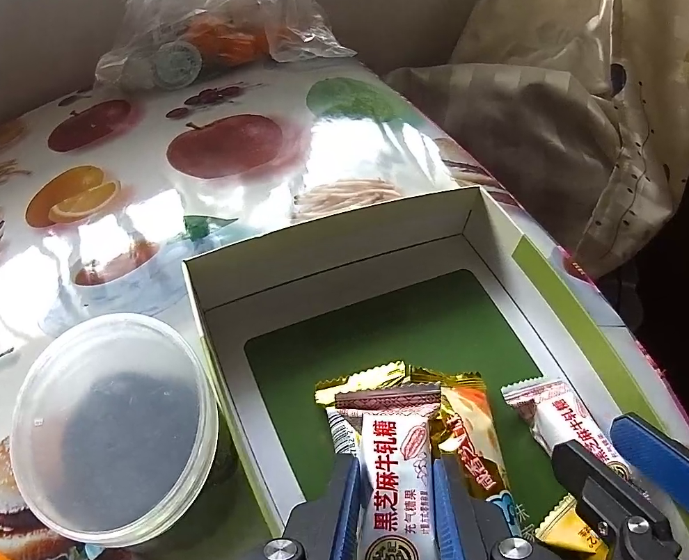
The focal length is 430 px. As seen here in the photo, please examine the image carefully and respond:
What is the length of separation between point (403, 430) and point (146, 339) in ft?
0.261

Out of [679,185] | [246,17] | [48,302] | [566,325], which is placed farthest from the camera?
[679,185]

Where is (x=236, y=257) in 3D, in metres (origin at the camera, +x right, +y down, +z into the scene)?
(-0.045, -0.010, 0.176)

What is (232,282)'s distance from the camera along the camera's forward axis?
184mm

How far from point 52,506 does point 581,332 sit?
204mm

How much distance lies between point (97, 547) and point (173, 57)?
0.375 metres

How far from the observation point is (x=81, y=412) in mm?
102

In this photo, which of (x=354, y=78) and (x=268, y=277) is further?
(x=354, y=78)

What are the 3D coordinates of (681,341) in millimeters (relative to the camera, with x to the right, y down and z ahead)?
(679, 94, 666)

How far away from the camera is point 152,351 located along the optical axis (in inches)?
4.51

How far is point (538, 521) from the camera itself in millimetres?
135

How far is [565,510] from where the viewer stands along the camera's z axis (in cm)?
12.8

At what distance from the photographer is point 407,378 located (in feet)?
0.500

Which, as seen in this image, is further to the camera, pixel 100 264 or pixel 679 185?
pixel 679 185

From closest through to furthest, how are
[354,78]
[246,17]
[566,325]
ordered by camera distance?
[566,325] → [246,17] → [354,78]

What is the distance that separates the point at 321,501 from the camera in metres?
0.089

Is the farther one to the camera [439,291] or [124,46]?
[124,46]

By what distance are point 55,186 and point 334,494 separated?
29.9 cm

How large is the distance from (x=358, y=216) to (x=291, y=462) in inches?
4.23

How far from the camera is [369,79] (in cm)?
36.3

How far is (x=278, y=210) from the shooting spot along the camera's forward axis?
0.793 feet

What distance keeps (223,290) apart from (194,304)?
0.109 feet

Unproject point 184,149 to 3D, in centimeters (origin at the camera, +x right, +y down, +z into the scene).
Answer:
(-11.3, -9.5, 28.1)
